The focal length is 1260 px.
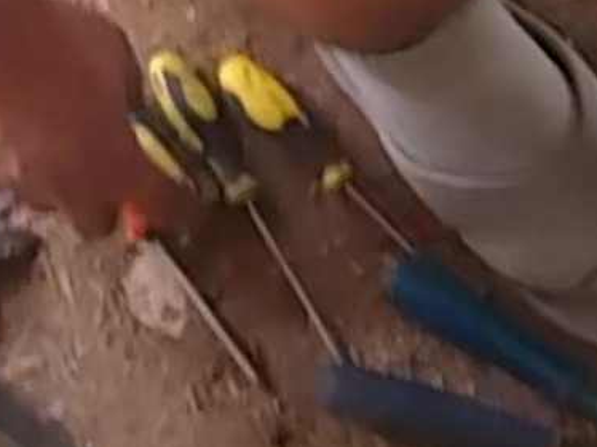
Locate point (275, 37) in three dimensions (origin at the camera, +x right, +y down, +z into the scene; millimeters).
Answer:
(-11, -94, 643)

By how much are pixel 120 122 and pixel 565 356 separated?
237 millimetres

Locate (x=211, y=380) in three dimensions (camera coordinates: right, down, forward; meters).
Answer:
(-0.041, 0.076, 0.614)

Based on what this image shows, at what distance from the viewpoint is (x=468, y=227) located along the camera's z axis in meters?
0.601

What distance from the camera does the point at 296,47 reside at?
0.647 meters

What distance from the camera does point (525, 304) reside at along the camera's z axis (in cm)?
61.1

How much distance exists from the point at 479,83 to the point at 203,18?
182 mm

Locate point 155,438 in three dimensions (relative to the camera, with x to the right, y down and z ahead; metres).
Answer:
(-0.067, 0.102, 0.607)

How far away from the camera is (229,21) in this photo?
0.650 m

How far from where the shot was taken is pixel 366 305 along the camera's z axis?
24.45 inches

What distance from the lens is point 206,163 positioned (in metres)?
0.627

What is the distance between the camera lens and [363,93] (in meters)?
0.595

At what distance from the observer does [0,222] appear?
637mm

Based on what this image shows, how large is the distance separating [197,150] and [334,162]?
0.222 ft

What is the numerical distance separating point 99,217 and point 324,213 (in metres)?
0.116

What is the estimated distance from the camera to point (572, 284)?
1.882ft
